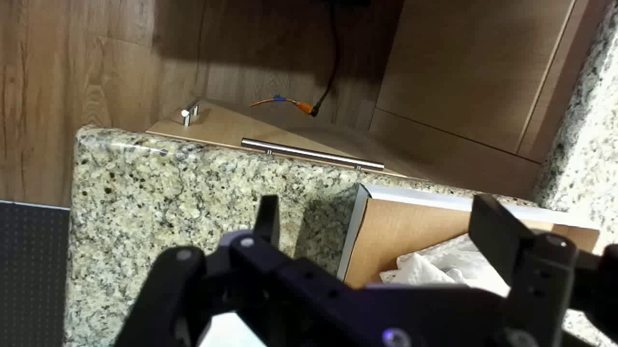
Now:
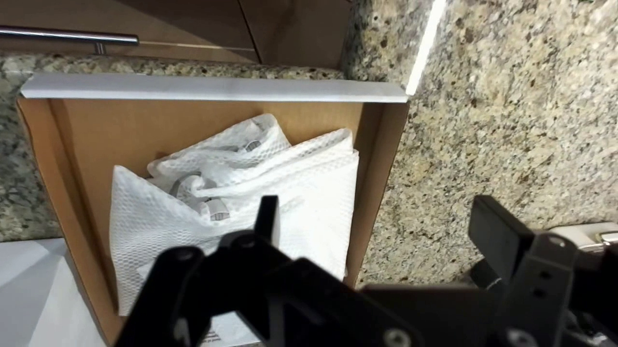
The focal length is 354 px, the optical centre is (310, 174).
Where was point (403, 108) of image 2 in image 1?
[594, 235]
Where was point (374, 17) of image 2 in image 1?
[569, 168]
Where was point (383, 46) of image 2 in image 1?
[570, 187]
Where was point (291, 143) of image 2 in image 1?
hidden
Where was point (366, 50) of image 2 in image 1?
[559, 189]
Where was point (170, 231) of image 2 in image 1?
hidden
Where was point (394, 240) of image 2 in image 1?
out of view
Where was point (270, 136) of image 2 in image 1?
hidden
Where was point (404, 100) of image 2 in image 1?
[597, 228]
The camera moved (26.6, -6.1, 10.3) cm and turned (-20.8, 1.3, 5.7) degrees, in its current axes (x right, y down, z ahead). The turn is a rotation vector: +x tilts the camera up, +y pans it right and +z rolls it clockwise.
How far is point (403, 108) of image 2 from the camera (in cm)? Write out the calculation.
Same point in image 1: (594, 235)
Lens distortion: small
Without the rotation = (594, 235) rotated by (20.8, -1.3, -5.7) degrees = (584, 77)
Parallax in x = 584 − 403 = 181 px
Pixels from centre = 584 − 310 = 274 px
Depth = (focal length × move right − pixels from centre × move ahead) ÷ parallax = (354 × 26.6 − 274 × 10.3) ÷ 181 = (9416.4 − 2822.2) ÷ 181 = 6594.2 ÷ 181 = 36.4 cm
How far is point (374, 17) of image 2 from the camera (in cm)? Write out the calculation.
Same point in image 1: (569, 168)
Lens distortion: small
Without the rotation = (569, 168) rotated by (20.8, -1.3, -5.7) degrees = (571, 6)
Parallax in x = 571 − 374 = 197 px
Pixels from centre = 571 − 310 = 261 px
Depth = (focal length × move right − pixels from centre × move ahead) ÷ parallax = (354 × 26.6 − 261 × 10.3) ÷ 197 = (9416.4 − 2688.3) ÷ 197 = 6728.1 ÷ 197 = 34.2 cm
